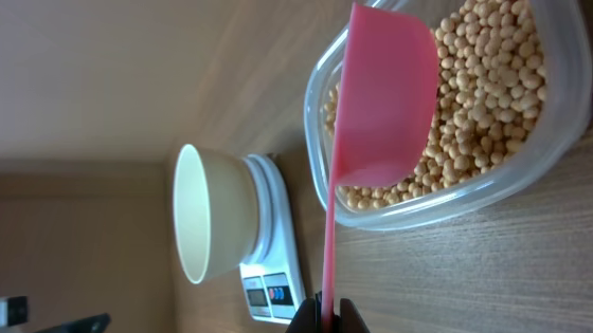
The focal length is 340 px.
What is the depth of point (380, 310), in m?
0.290
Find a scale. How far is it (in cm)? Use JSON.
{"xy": [270, 267], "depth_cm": 41.7}
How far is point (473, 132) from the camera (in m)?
0.172
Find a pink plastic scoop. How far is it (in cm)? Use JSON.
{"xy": [390, 65], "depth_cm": 11.4}
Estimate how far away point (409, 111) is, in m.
0.118
